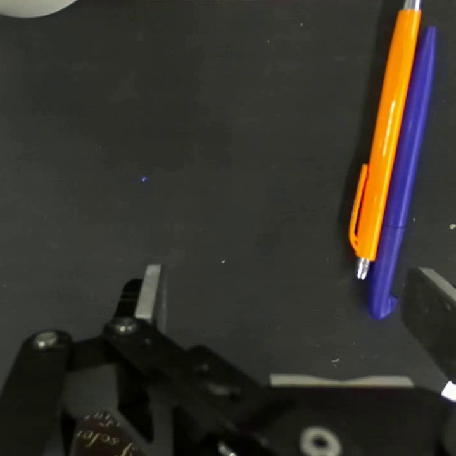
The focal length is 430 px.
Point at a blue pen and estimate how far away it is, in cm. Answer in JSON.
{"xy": [397, 206], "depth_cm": 20.6}
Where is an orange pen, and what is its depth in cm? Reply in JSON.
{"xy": [374, 176], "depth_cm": 20.1}
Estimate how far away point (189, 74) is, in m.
0.195
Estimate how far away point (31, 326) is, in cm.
24.1
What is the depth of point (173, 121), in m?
0.203
